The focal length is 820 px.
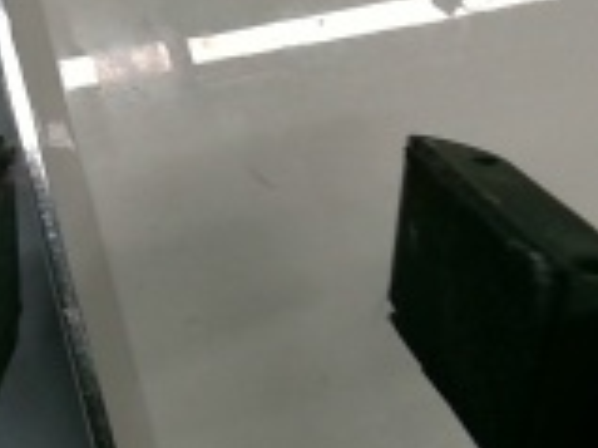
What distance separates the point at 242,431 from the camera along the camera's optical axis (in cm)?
12.0

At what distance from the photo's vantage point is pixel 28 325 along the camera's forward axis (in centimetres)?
11.4

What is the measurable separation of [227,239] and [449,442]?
45 mm

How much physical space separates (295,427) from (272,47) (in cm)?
6.0

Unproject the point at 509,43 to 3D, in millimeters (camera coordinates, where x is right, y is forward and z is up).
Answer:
(35, 146, 31)

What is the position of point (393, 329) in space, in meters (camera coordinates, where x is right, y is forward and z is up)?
(0.014, 0.130, -0.016)

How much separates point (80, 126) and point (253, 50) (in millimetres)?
31

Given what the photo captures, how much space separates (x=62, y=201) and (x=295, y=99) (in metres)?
0.041

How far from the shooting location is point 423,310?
101 mm

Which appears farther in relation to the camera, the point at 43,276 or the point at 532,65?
the point at 532,65

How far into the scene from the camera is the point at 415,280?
102 millimetres

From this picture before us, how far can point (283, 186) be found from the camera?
129mm

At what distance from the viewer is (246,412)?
0.396 feet

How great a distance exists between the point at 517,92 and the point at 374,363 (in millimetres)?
53

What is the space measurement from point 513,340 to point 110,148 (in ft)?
0.220

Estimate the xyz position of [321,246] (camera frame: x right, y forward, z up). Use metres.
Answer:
(0.003, 0.129, -0.003)

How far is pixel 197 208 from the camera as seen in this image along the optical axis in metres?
0.125

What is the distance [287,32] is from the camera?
0.135 metres

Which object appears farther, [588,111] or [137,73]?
[588,111]

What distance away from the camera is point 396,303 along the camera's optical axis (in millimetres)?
110

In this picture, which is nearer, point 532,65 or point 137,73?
point 137,73
